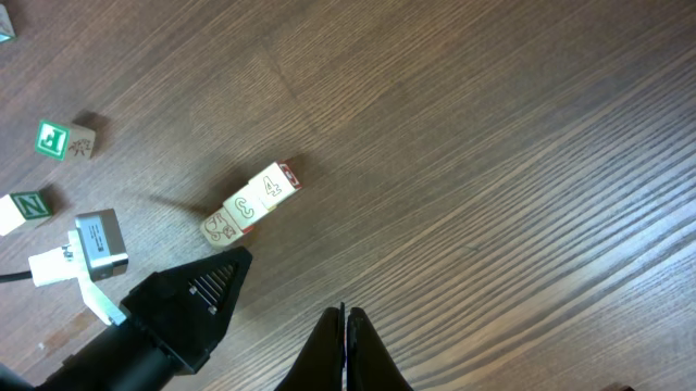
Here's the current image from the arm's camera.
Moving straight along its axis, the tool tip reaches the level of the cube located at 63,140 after 23 centimeters.
